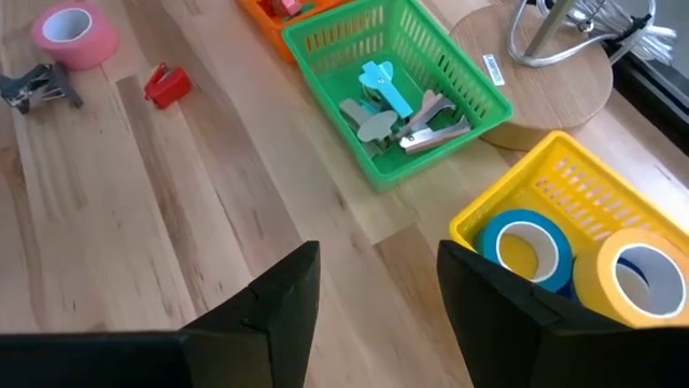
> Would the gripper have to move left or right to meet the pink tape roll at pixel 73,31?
left
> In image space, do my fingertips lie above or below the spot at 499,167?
below
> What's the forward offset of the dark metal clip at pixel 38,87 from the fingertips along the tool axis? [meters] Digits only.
0.222
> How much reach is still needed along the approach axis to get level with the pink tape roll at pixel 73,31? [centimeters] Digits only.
26.4
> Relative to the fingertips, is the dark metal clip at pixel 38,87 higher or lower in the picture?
higher
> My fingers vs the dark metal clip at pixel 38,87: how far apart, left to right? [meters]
0.289 left
